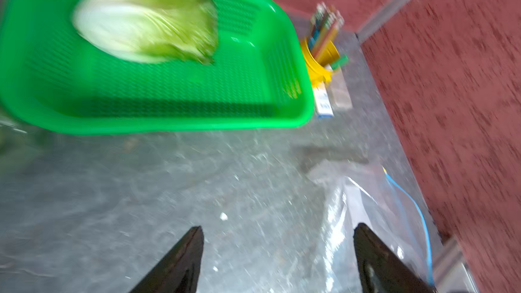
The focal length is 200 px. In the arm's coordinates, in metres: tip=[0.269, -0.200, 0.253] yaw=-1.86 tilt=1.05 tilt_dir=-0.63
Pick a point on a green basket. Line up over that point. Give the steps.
Green basket: pixel (66, 87)
Going straight down, the gripper lands at: (191, 235)
Gap right in the image ~ -0.182 m
Gap up in the image ~ 0.153 m
Image right, in the arm's axes = (cos(yaw), sin(yaw)) = (cos(-1.86), sin(-1.86)) = (-0.285, -0.958)
Image up, in the arm's axes = (-sin(yaw), cos(yaw)) = (0.958, -0.285)
Move = gap right * image right + gap up * image up = -0.182 * (-0.285, -0.958) + 0.153 * (0.958, -0.285) = (0.198, 0.131) m
New position = tip + move = (0.269, -0.200) + (0.198, 0.131) = (0.467, -0.069) m
Length of the move = sqrt(0.198**2 + 0.131**2) = 0.237 m
Lined up to begin with (within 0.02 m)? 0.237 >= 0.02, so no
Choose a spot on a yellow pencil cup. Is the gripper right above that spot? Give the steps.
Yellow pencil cup: pixel (319, 74)
Going straight down, the gripper lands at: (191, 235)
Gap right in the image ~ 0.176 m
Gap up in the image ~ 0.270 m
Image right, in the arm's axes = (cos(yaw), sin(yaw)) = (cos(-1.86), sin(-1.86)) = (-0.285, -0.958)
Image up, in the arm's axes = (-sin(yaw), cos(yaw)) = (0.958, -0.285)
Move = gap right * image right + gap up * image up = 0.176 * (-0.285, -0.958) + 0.270 * (0.958, -0.285) = (0.209, -0.246) m
New position = tip + move = (0.269, -0.200) + (0.209, -0.246) = (0.478, -0.446) m
Length of the move = sqrt(0.209**2 + (-0.246)**2) = 0.323 m
Lined up (within 0.02 m)? 0.323 >= 0.02, so no
